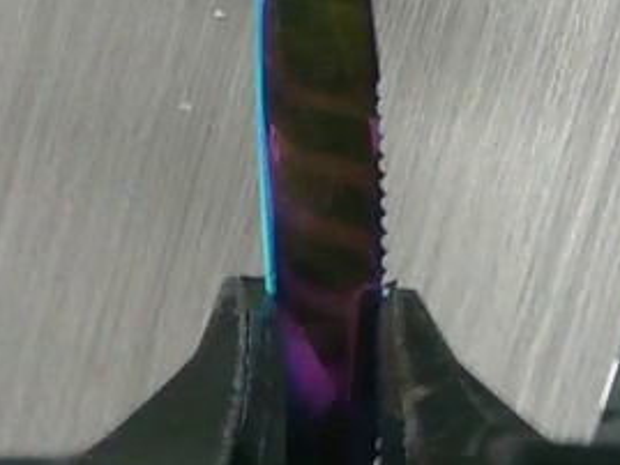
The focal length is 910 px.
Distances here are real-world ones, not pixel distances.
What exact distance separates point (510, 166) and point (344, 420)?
20.5 centimetres

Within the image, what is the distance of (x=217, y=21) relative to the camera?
1.043 feet

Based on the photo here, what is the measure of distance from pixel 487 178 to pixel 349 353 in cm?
19.9

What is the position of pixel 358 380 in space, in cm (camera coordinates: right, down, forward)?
(0.7, 2.1, 13.0)

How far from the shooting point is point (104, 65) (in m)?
0.322

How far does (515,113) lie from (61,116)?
0.529 feet

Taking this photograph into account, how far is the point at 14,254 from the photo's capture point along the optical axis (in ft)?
1.085

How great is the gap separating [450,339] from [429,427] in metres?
0.245

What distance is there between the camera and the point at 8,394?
33.6 centimetres

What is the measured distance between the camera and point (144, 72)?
32.1 centimetres

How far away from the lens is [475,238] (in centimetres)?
32.1

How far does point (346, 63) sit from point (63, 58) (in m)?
0.209

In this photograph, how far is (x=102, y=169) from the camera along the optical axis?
32.6 centimetres

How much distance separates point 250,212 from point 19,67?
9.7 cm

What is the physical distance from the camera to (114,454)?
81mm

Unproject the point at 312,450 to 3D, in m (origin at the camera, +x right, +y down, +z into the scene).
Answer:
(0.000, 0.030, 0.129)

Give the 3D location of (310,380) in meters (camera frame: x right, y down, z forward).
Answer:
(0.000, 0.021, 0.130)

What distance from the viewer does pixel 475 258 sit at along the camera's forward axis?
0.321 metres
